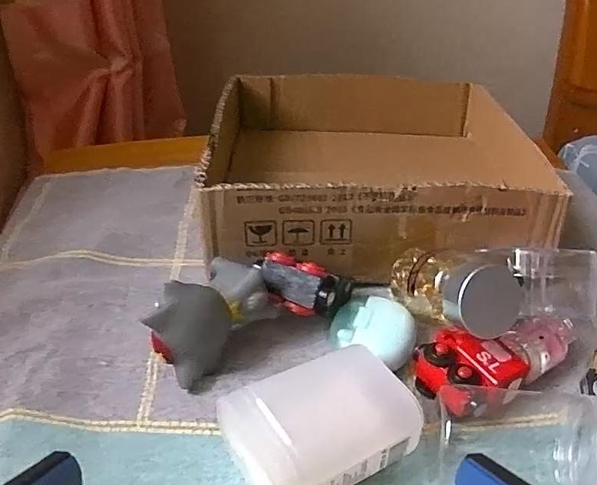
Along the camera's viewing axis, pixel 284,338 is 35.3 centimeters out.
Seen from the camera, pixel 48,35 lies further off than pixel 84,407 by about 40.7 centimeters.
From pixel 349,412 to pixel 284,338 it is 10.3 centimeters.
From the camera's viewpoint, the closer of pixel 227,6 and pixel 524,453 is pixel 524,453.
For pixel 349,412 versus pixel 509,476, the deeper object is pixel 349,412.
